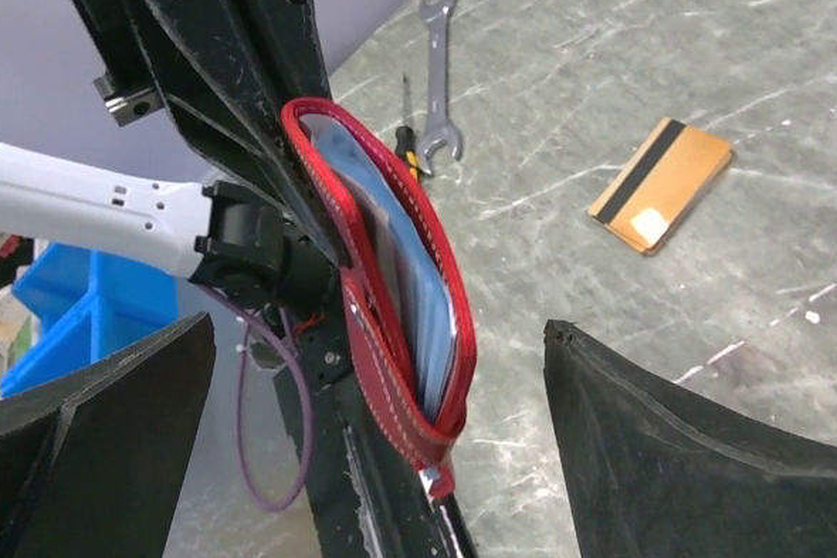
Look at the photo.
> Trimming one side off the image so that the orange-gold black-striped credit card at (649, 199) stays in, which side goes, the right or left?
left
> Does the orange-gold black-striped credit card at (649, 199) fall inside the left half of the frame?
no
